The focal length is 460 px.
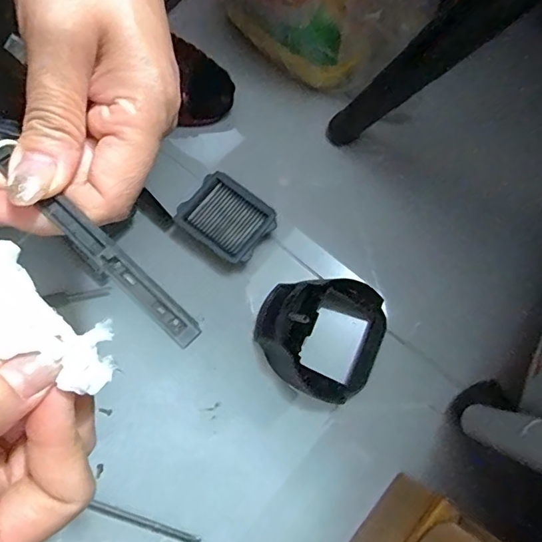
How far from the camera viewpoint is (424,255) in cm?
63.8

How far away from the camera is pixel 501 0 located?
15.63 inches

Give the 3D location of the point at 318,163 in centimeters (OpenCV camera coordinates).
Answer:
(7.0, -15.8, 68.1)

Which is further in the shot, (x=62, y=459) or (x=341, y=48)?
(x=341, y=48)

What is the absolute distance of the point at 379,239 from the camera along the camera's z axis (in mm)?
677

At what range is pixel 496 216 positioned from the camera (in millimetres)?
533

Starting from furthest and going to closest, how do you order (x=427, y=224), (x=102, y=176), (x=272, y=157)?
(x=272, y=157) → (x=427, y=224) → (x=102, y=176)

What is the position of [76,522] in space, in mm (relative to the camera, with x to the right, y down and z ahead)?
(-171, 222, 409)

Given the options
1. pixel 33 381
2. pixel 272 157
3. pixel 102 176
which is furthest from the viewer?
pixel 272 157

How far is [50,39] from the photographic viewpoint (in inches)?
6.07

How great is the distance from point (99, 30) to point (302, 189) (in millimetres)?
566

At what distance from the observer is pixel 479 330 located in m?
0.613

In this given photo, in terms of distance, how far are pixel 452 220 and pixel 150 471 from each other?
0.448 meters

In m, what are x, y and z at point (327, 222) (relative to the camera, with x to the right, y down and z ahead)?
(0.087, -0.074, 0.713)

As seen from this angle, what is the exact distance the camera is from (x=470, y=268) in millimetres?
595

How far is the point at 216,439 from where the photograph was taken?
437mm

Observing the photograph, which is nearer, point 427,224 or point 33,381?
point 33,381

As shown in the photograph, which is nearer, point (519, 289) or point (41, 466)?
point (41, 466)

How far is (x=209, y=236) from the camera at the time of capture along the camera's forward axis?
0.461 metres

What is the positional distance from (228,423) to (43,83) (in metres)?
0.355

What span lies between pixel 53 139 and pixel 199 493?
0.356 meters

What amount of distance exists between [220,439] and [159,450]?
5.7 centimetres

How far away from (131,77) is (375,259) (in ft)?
1.864
